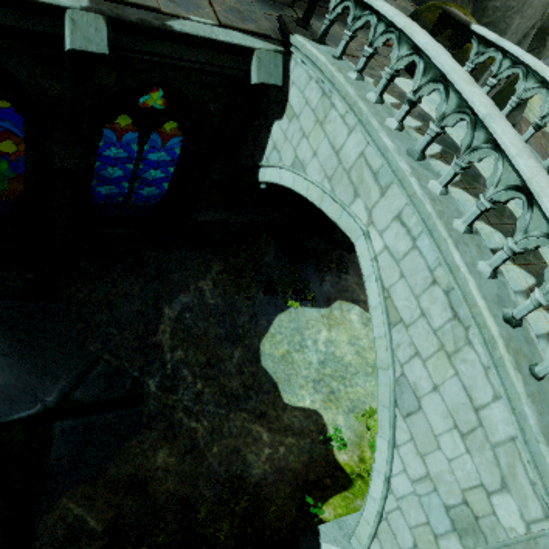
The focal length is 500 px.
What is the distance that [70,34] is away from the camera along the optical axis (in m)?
7.49

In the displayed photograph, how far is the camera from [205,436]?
10926mm

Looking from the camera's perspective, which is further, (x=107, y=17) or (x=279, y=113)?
(x=279, y=113)

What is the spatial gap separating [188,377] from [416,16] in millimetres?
10191

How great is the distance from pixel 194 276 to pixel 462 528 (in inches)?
328

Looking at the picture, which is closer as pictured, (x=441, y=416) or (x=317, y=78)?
(x=441, y=416)

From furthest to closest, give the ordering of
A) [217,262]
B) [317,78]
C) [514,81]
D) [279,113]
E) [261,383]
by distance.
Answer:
[514,81], [217,262], [261,383], [279,113], [317,78]

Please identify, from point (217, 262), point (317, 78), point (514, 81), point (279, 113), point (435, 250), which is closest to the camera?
point (435, 250)

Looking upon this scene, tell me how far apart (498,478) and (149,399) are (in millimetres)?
7502

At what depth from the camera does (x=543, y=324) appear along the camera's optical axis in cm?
675

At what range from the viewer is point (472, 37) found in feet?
32.3

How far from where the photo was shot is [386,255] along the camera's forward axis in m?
7.45

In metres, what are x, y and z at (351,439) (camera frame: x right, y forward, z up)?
(1.83, 11.82, -3.95)

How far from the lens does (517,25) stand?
14.7 m

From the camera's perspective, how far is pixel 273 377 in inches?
488

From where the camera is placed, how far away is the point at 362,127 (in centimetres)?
770

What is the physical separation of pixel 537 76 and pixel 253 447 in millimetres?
9193

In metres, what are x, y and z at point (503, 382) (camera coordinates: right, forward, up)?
(2.65, 5.76, -1.26)

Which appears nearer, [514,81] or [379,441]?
[379,441]

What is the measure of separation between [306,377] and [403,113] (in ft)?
24.3

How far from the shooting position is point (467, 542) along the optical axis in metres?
6.37

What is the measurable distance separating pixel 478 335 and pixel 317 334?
25.7 feet

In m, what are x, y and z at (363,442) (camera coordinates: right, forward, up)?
(2.13, 11.83, -4.03)
